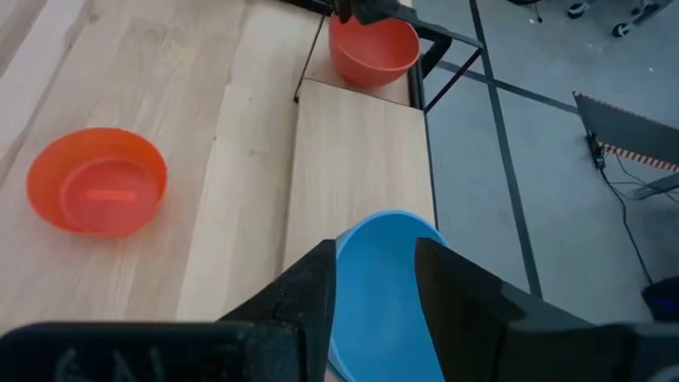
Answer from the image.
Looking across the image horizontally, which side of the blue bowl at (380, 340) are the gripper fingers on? Left.
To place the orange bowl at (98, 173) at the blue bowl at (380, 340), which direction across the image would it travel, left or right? Right.
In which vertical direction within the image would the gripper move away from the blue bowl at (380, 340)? Up.
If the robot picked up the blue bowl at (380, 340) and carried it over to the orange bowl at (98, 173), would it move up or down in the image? Up.
